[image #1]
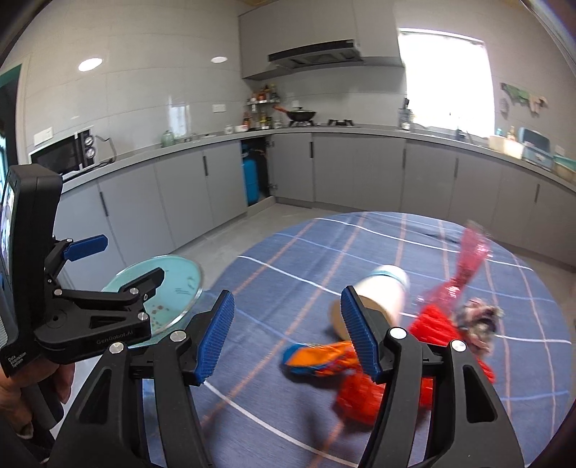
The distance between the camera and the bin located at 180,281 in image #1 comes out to 41.6 centimetres.
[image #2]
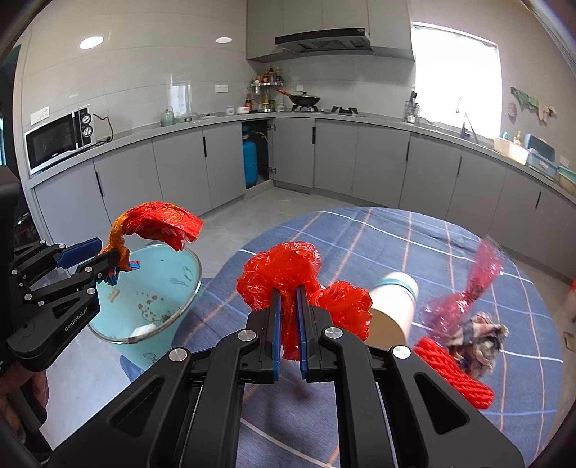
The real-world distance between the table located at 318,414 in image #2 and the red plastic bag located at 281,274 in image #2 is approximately 13.3 centimetres.
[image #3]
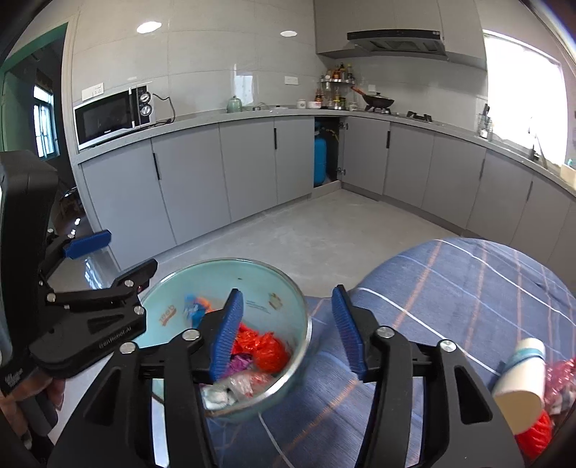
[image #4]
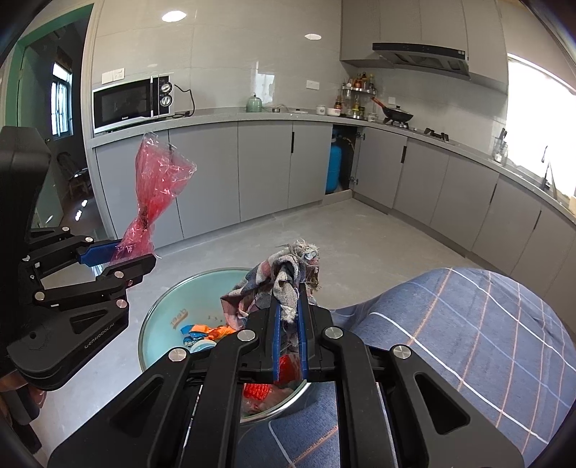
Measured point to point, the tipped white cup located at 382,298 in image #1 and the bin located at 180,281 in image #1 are 38.7 centimetres apart.
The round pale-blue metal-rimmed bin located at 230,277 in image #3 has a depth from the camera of 32.6 centimetres.
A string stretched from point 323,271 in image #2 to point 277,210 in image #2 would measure 156.2 centimetres.
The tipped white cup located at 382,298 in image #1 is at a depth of 18.1 centimetres.
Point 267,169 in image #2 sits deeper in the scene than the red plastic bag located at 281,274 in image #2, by 211.8 centimetres.
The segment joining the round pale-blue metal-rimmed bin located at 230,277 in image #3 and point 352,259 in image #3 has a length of 102.0 centimetres.
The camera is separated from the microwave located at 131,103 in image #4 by 77.8 centimetres.
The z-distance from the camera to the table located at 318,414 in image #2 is 14.1 centimetres.
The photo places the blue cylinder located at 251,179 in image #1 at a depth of 206.5 centimetres.
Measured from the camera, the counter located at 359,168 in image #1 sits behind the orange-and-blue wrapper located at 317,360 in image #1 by 154.9 centimetres.
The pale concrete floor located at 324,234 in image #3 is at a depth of 145.3 centimetres.
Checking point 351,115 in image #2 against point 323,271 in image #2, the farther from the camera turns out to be point 351,115 in image #2.
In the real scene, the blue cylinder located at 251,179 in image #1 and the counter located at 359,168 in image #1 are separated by 100.7 centimetres, point to point.
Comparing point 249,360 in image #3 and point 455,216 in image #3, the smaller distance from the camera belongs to point 249,360 in image #3.
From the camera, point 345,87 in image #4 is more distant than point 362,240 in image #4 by 48.9 centimetres.
